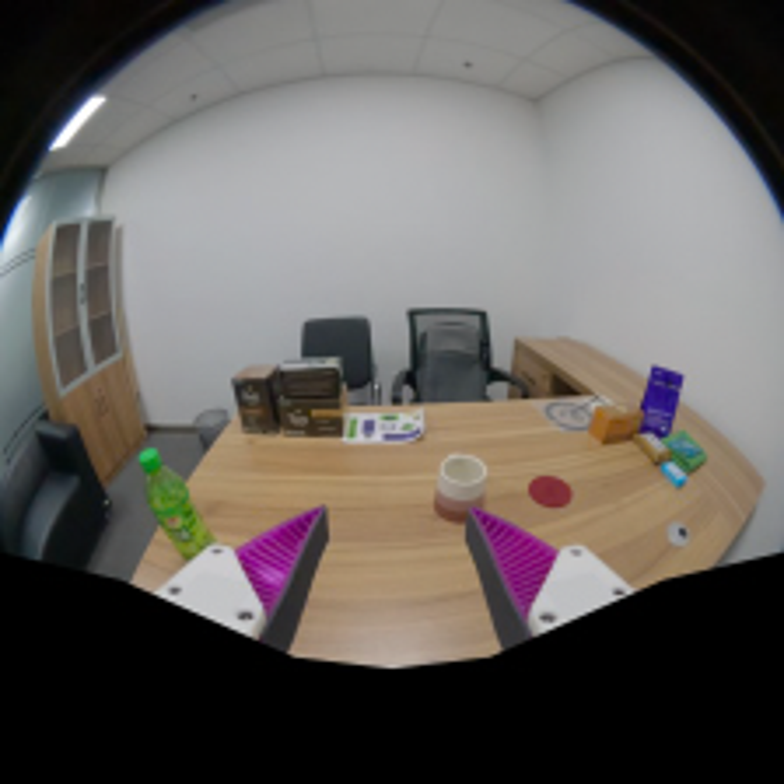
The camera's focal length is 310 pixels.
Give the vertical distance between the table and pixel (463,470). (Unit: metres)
0.054
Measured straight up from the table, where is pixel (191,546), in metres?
0.068
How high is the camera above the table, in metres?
0.371
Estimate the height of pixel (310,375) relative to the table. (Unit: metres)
0.152
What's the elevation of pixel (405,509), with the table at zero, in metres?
0.000
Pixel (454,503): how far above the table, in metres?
0.039
